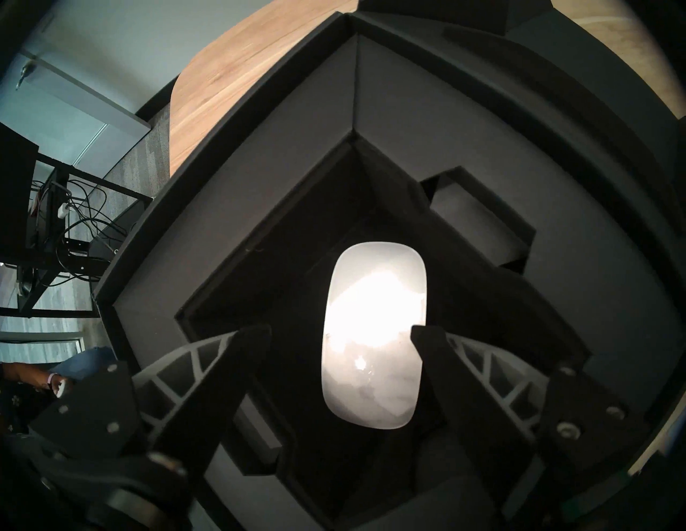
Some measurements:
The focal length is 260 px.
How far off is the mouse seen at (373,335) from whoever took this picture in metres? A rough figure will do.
0.14 m
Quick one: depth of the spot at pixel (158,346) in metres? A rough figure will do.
0.12 m
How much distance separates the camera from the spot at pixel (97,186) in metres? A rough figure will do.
1.67 m
